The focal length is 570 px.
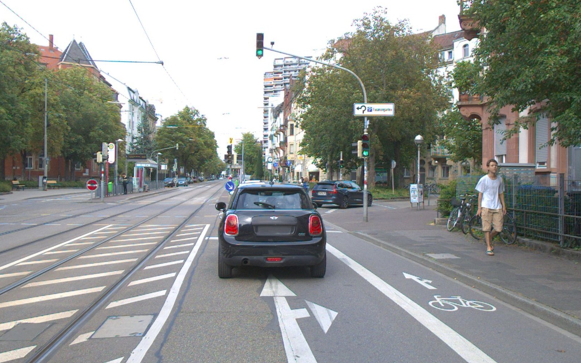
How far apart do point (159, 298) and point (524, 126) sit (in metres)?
5.64

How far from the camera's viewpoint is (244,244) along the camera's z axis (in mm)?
8288

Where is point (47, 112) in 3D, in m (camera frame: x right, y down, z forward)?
(-23.09, -6.29, 54.21)

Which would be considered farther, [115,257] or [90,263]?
[115,257]

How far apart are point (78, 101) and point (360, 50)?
40.0 metres

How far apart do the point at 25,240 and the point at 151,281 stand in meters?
6.97

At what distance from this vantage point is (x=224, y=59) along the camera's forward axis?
69.6ft

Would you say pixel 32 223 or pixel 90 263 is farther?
pixel 32 223

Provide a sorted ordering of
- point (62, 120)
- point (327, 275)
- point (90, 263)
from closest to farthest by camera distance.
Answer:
point (327, 275), point (90, 263), point (62, 120)

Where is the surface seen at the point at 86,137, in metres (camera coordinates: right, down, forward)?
(-25.20, -5.20, 70.73)

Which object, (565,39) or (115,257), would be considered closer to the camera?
(565,39)

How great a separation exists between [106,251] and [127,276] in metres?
3.19

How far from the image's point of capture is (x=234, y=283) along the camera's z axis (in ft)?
28.2

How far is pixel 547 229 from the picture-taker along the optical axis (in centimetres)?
1193

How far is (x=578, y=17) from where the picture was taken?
668 cm

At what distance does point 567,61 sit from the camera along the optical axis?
25.0 ft

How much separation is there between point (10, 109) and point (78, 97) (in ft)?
62.1

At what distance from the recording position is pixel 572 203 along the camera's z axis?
449 inches

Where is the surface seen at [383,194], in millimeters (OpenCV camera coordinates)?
(6624, 916, 41146)

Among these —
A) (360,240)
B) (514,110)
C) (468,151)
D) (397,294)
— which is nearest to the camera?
(397,294)

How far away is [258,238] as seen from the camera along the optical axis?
27.1 ft

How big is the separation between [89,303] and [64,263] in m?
3.72

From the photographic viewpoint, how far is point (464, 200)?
16.5 meters
